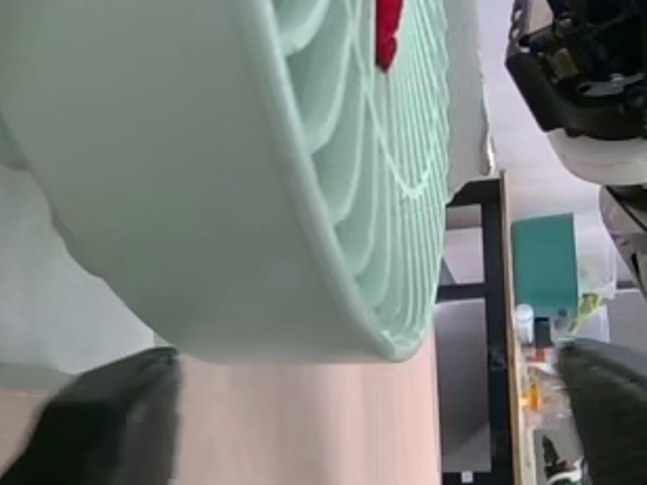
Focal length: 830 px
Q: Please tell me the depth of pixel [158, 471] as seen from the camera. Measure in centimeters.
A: 8.5 centimeters
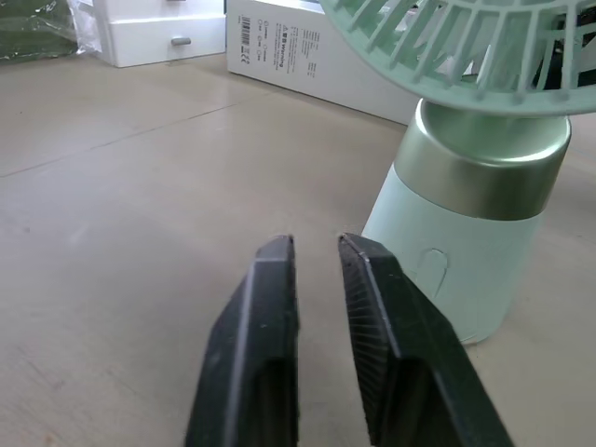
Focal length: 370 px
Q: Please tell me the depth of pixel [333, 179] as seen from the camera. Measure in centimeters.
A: 26.9 centimeters
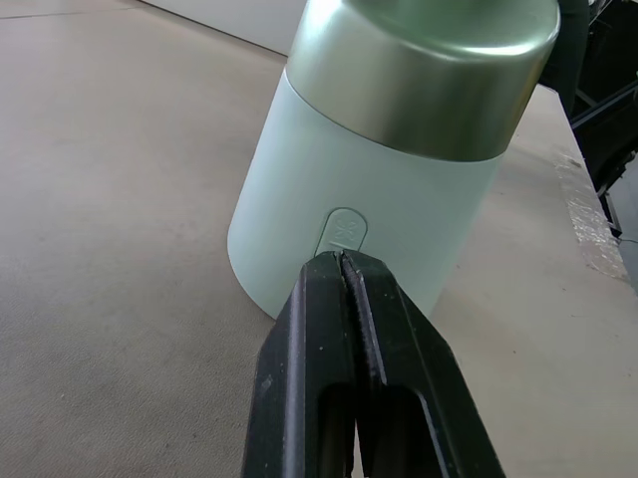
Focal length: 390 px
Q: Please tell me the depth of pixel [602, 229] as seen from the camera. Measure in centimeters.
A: 23.8 centimeters
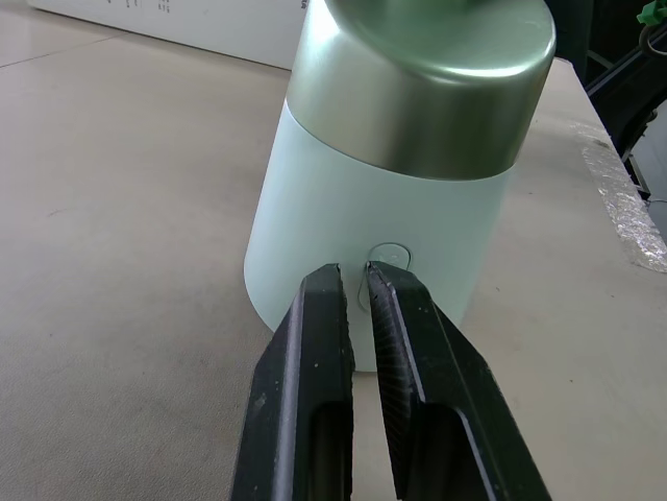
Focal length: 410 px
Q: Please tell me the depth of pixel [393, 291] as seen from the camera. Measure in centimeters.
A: 8.2 centimeters
